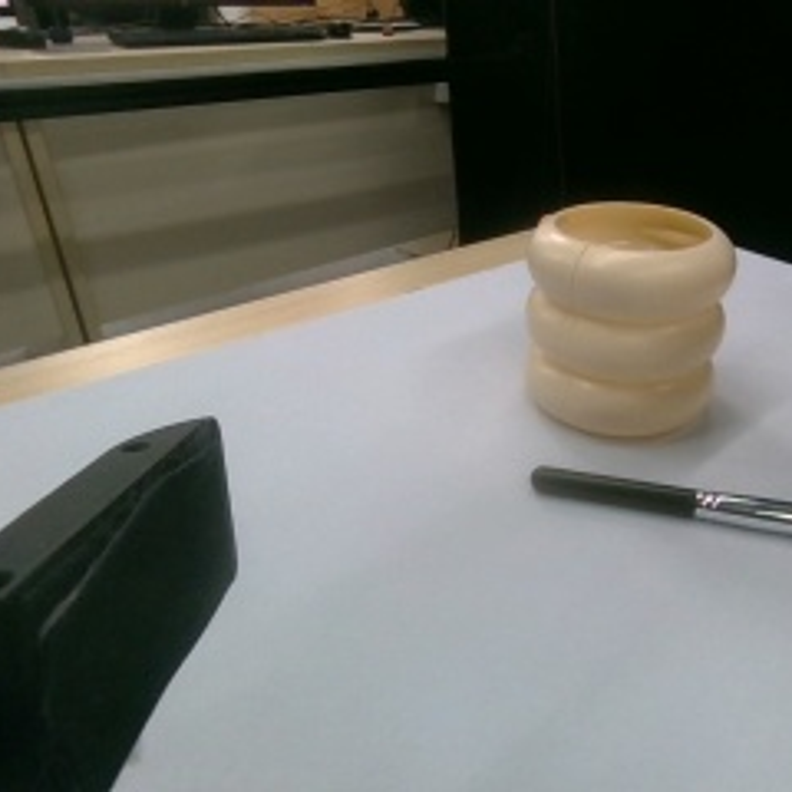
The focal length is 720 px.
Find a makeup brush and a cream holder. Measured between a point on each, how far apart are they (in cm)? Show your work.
Makeup brush: pixel (714, 506), depth: about 31.1 cm
Cream holder: pixel (631, 318), depth: about 32.9 cm
Offset in the image plane: about 9.0 cm
Depth offset = 32.9 - 31.1 = 1.8 cm
Distance = sqrt(offset in the image plane^2 + depth offset^2) = sqrt(9.0^2 + 1.8^2) = 9.2 cm
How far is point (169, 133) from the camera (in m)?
1.405
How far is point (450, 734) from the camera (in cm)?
22.4
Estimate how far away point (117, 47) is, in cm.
140.5
